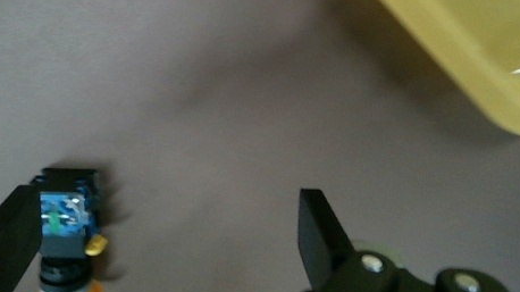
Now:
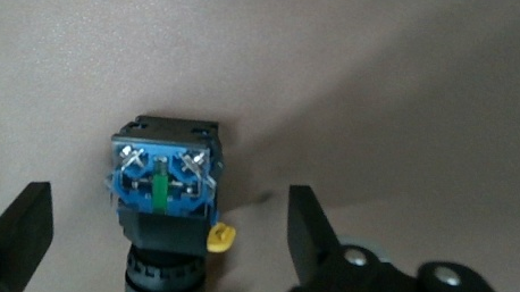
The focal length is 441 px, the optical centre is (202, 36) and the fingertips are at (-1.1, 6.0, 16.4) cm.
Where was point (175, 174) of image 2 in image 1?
[63, 211]
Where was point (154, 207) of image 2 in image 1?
[52, 232]
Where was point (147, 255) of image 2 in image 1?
[50, 260]
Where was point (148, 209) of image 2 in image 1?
[47, 233]
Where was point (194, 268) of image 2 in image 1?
[81, 265]
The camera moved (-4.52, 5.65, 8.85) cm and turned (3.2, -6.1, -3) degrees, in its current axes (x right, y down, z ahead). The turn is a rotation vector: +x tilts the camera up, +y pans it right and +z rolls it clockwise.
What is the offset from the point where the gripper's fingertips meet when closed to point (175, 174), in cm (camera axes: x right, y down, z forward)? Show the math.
Match in image 1: (63, 211)
Lens distortion: small
Corrected for the turn = (63, 211) rotated by (-3.2, 6.1, 3) degrees = (101, 228)
Shift in x = 101 - 175 = -74 px
Pixels from centre = 101 - 202 = -101 px
Depth = (focal length * move right - pixels from centre * move ahead) / shift = (441 * (-4.52) - (-101) * 8.85) / (-74) = (-1993.32 - (-893.85)) / (-74) = -1099.47 / (-74) = 14.9 cm
Right of the camera = (x - centre x) * depth / focal length = (175 - 202) * 14.9 / 441 = -0.9 cm
Down from the camera = (y - centre y) * depth / focal length = (174 - 36) * 14.9 / 441 = 4.7 cm
From the fingertips = (right, down, depth) - fingertips = (-0.9, 4.7, 14.9) - (-1.1, 6.0, 16.4) = (0.2, -1.3, -1.5) cm
Would closing now pinch that exact spot? maybe
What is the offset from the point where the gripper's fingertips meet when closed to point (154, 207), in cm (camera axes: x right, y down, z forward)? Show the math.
Match in image 1: (52, 232)
Lens distortion: small
Corrected for the turn = (52, 232) rotated by (-3.2, 6.1, 3) degrees = (89, 249)
Shift in x = 89 - 154 = -65 px
Pixels from centre = 89 - 202 = -113 px
Depth = (focal length * move right - pixels from centre * move ahead) / shift = (441 * (-4.52) - (-113) * 8.85) / (-65) = (-1993.32 - (-1000.05)) / (-65) = -993.27 / (-65) = 15.3 cm
Right of the camera = (x - centre x) * depth / focal length = (154 - 202) * 15.3 / 441 = -1.7 cm
Down from the camera = (y - centre y) * depth / focal length = (207 - 36) * 15.3 / 441 = 5.9 cm
From the fingertips = (right, down, depth) - fingertips = (-1.7, 5.9, 15.3) - (-1.1, 6.0, 16.4) = (-0.6, -0.1, -1.1) cm
Would closing now pinch that exact spot? yes
